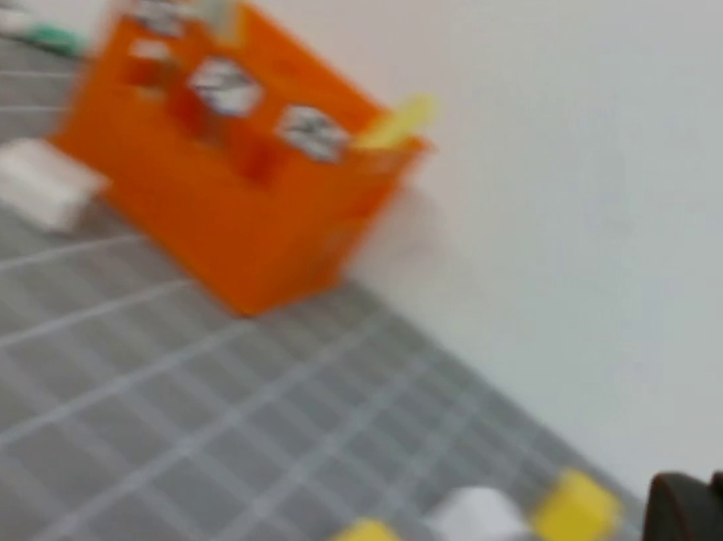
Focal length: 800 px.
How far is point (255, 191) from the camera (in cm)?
47.5
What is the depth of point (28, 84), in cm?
54.9
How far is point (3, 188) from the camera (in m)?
0.435
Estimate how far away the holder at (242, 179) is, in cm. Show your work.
True size ≈ 20.0 cm
Edge pixels: (102, 49), (355, 245)
Size in pixels = √((355 − 102)² + (245 − 49)²) = 320 px
Depth = focal length × true size / size in pixels = 800 × 20.0 / 320 = 50.0 cm
